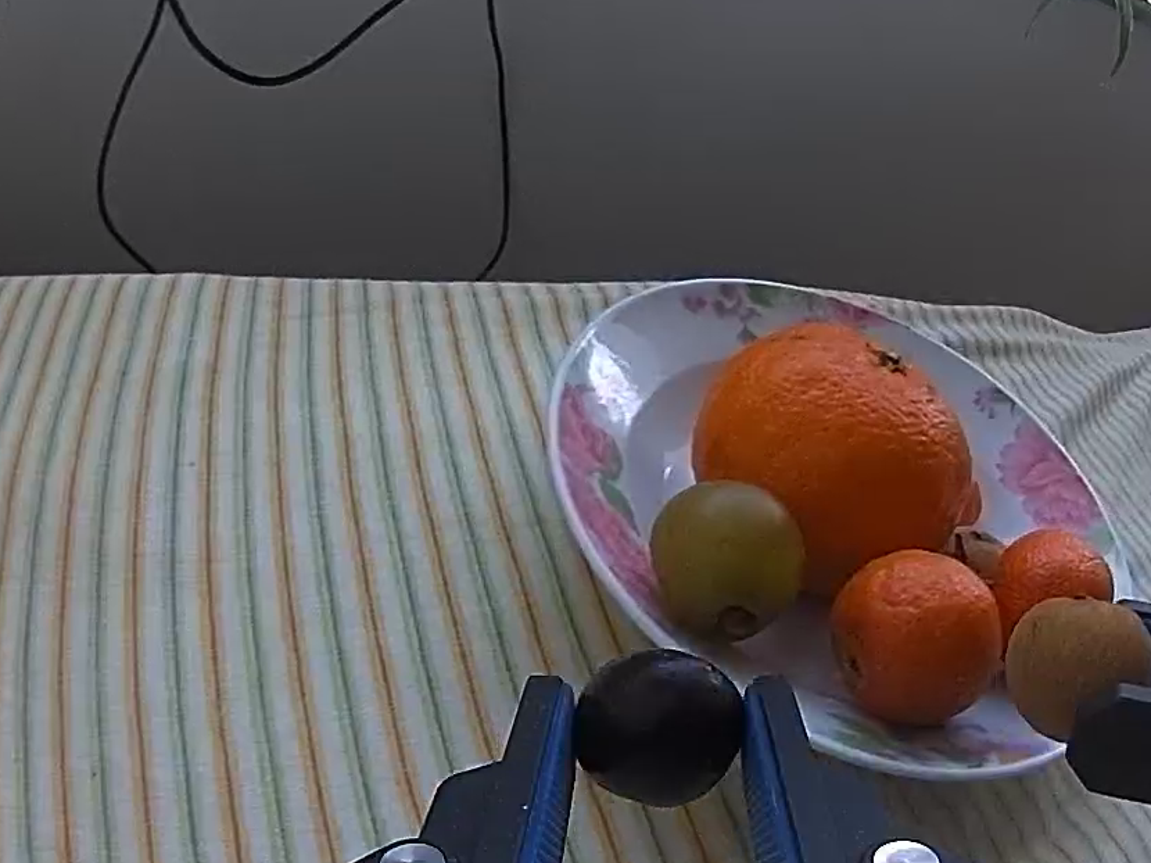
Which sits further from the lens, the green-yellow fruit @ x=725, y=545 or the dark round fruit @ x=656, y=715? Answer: green-yellow fruit
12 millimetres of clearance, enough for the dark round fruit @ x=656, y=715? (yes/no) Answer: No.
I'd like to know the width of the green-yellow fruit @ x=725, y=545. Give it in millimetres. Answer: 32
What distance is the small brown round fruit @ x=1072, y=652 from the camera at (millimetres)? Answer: 123
